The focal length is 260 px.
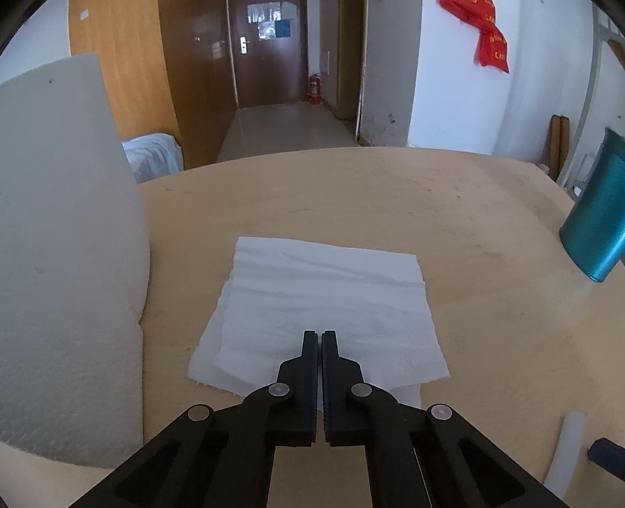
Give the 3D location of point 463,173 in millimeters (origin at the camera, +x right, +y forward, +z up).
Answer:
(184, 266, 102)

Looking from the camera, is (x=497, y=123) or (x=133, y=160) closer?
(x=133, y=160)

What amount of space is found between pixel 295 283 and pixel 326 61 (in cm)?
343.8

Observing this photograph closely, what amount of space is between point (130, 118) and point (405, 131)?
5.158ft

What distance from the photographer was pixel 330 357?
9.7 cm

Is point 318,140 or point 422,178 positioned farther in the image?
point 318,140

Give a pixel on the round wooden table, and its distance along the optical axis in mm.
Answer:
(505, 324), 131 mm

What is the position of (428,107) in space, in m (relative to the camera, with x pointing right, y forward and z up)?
(0.638, 1.168, 0.834)

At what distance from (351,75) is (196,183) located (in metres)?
2.65

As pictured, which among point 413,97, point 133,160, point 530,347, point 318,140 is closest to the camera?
point 530,347

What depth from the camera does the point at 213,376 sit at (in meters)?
0.12

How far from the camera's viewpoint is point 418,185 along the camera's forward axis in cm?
23.9

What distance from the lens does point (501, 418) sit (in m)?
0.09

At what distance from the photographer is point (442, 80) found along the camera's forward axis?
1040mm

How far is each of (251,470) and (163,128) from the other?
61.13 inches

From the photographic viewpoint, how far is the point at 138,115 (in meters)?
1.03

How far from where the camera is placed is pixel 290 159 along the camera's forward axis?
27.8 cm

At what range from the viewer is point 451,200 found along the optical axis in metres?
0.22

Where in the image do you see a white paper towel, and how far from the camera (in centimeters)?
(325,291), 15.2 centimeters

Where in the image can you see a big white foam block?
[52, 253]
